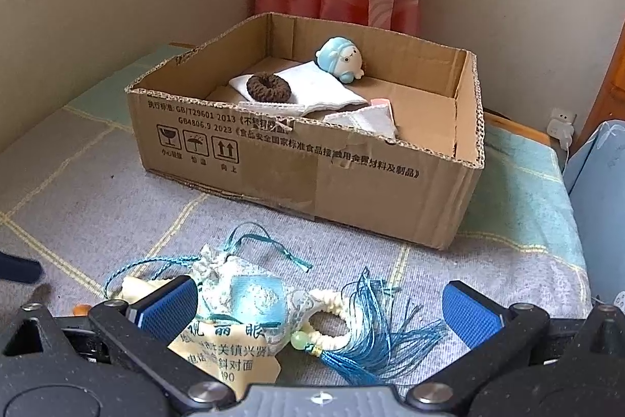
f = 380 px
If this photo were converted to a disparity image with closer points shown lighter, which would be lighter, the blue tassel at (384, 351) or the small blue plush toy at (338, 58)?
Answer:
the blue tassel
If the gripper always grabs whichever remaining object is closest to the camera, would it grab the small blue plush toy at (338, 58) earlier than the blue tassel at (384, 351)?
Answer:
no
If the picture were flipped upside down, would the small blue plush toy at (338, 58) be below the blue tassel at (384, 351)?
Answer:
yes
